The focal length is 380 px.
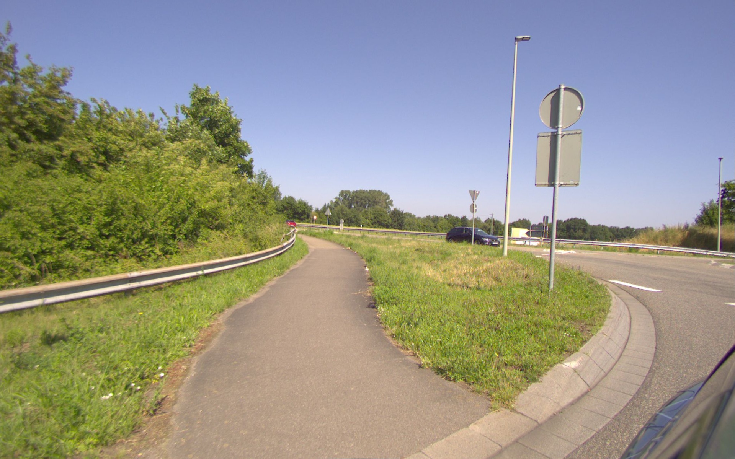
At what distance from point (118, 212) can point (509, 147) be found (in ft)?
41.9

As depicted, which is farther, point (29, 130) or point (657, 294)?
point (29, 130)

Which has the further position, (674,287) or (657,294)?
(674,287)

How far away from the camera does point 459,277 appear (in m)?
11.6

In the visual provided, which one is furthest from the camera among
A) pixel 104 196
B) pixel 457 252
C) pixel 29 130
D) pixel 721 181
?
pixel 721 181

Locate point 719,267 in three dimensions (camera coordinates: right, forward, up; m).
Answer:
(13.37, 14.26, -1.54)

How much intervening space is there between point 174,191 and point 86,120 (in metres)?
5.22

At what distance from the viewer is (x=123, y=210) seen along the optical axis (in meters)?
9.03

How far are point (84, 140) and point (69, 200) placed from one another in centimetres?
570

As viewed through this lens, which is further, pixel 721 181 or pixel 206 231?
pixel 721 181

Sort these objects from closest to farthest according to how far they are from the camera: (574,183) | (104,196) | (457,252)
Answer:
(574,183) < (104,196) < (457,252)

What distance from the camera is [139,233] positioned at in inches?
356

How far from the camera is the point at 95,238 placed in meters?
8.28

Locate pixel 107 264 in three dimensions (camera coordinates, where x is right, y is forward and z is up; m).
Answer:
(-5.73, 8.54, -0.85)

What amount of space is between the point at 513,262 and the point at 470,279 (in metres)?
2.02

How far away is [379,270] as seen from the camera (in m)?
10.1

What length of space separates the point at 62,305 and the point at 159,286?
178 centimetres

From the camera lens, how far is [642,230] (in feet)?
135

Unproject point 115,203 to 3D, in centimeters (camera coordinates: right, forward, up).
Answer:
(-624, 962, 53)

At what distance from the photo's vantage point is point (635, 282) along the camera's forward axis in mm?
9648

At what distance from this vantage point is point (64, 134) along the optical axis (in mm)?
11835

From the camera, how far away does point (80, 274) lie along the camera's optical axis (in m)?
7.67

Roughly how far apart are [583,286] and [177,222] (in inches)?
439
